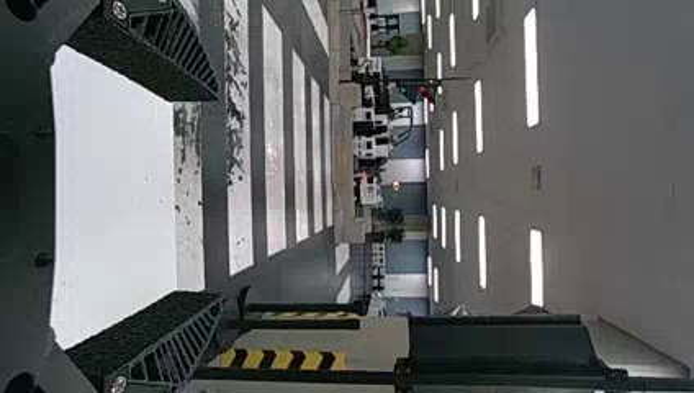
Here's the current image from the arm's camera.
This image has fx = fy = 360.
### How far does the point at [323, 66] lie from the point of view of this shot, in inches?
around 230.9 in

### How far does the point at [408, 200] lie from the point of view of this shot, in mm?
around 13947 mm

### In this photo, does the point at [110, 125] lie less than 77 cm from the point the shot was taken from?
yes

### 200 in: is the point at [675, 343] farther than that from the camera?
no

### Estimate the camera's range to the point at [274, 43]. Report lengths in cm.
around 342.1 cm

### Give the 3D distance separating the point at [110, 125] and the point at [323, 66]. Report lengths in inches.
around 227.4 in

